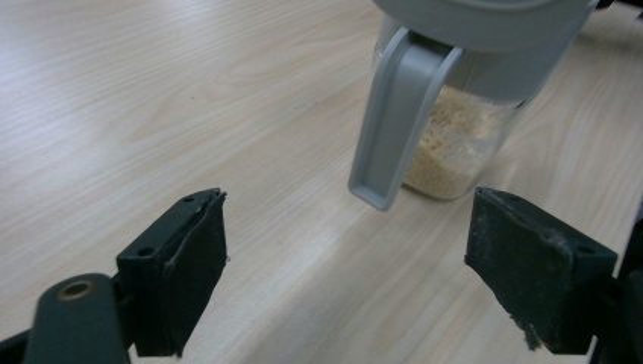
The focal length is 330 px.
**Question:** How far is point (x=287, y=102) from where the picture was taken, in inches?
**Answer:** 9.0

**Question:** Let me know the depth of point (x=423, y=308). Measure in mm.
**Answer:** 142

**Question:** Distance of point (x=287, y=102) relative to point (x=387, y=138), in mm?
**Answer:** 119

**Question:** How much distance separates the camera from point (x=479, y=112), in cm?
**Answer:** 13.7

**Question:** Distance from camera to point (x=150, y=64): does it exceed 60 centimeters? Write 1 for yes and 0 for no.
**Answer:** 0

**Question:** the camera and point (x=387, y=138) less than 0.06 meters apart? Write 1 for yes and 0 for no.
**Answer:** 0

